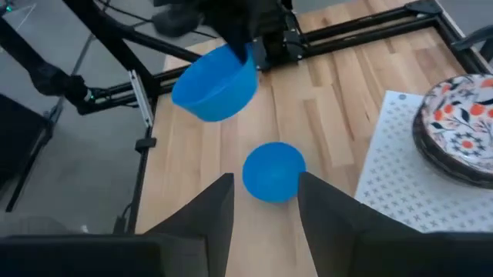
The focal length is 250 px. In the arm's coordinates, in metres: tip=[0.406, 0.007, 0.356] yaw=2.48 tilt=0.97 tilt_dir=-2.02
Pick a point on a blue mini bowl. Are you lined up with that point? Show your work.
Blue mini bowl: pixel (211, 74)
Going straight down, the gripper lands at: (317, 269)
Gap right in the picture ~ -0.101 m
Gap up in the picture ~ 0.239 m
Picture right, in the arm's axes = (cos(yaw), sin(yaw)) = (cos(2.48), sin(2.48)) = (-0.789, 0.614)
Picture up, in the arm's axes = (-sin(yaw), cos(yaw)) = (-0.614, -0.789)
Move = gap right * picture right + gap up * picture up = -0.101 * (-0.789, 0.614) + 0.239 * (-0.614, -0.789) = (-0.067, -0.251) m
New position = tip + move = (0.406, 0.007) + (-0.067, -0.251) = (0.339, -0.244) m
Length of the move = sqrt((-0.067)**2 + (-0.251)**2) = 0.260 m
Lined up (within 0.02 m)? 0.260 >= 0.02, so no
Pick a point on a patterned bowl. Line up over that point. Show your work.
Patterned bowl: pixel (452, 124)
Going straight down, the gripper lands at: (317, 269)
Gap right in the picture ~ 0.182 m
Gap up in the picture ~ 0.125 m
Picture right, in the arm's axes = (cos(yaw), sin(yaw)) = (cos(2.48), sin(2.48)) = (-0.789, 0.614)
Picture up, in the arm's axes = (-sin(yaw), cos(yaw)) = (-0.614, -0.789)
Move = gap right * picture right + gap up * picture up = 0.182 * (-0.789, 0.614) + 0.125 * (-0.614, -0.789) = (-0.220, 0.013) m
New position = tip + move = (0.406, 0.007) + (-0.220, 0.013) = (0.186, 0.020) m
Length of the move = sqrt((-0.220)**2 + 0.013**2) = 0.220 m
Lined up before the move (within 0.02 m)? 0.220 >= 0.02, so no
